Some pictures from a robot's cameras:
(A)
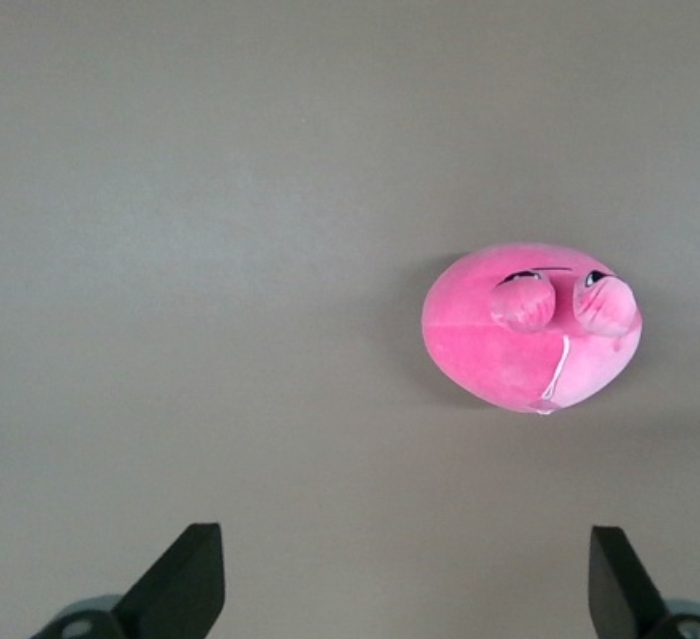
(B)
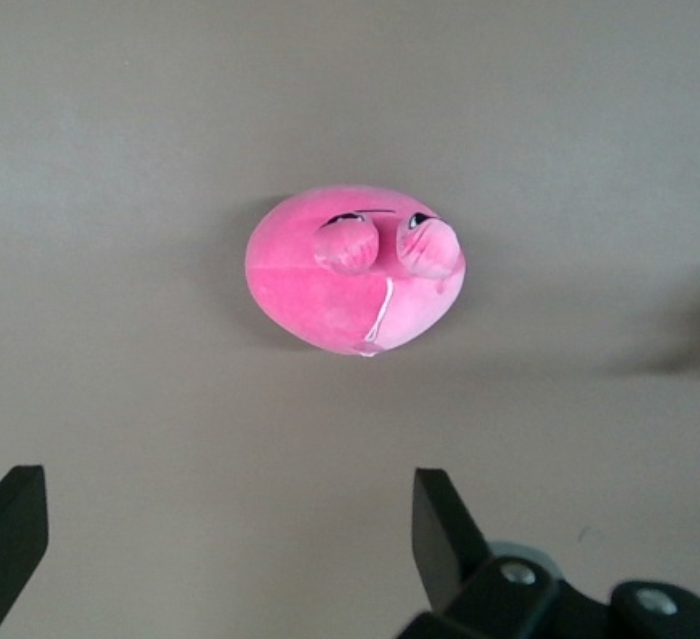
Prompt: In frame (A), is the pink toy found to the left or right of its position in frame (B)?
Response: right

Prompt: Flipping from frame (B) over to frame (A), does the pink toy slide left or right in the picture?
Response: right

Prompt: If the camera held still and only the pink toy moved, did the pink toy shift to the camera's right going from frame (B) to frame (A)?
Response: yes

